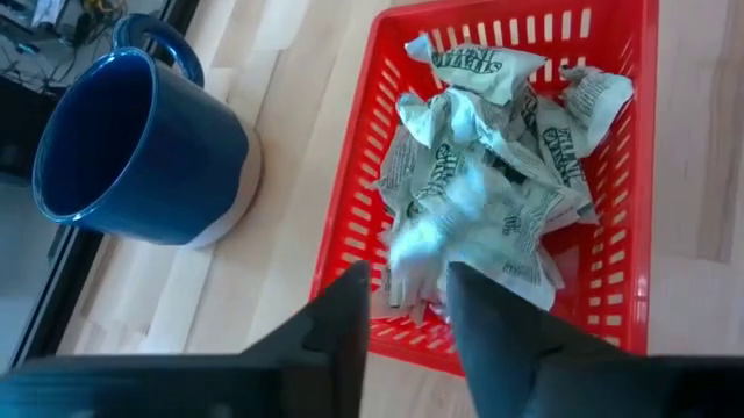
what's the in-plane offset to the red basket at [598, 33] from the tool tip's line
Tell me briefly.
Roughly 0.083 meters to the right and 0.073 meters up.
Could you estimate how far the dark blue mug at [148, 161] is from the fingertips of the gripper? Answer in a sentence.
That's about 0.153 meters.
How deep is the red basket relative to the fingertips, in the gripper's pointing direction? Tell me briefly.
Still 0.076 meters.
